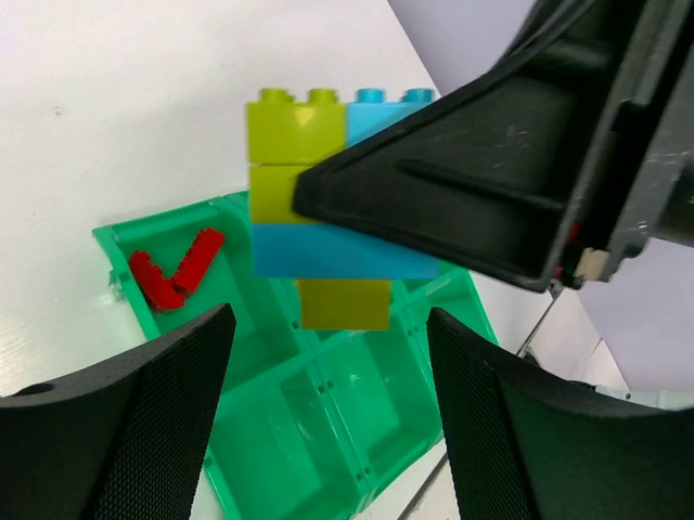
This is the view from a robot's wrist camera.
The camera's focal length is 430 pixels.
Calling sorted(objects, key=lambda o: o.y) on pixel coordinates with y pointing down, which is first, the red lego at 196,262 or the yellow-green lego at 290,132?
The yellow-green lego.
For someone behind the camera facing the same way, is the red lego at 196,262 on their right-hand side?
No.
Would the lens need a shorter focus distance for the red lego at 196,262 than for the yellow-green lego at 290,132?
No.
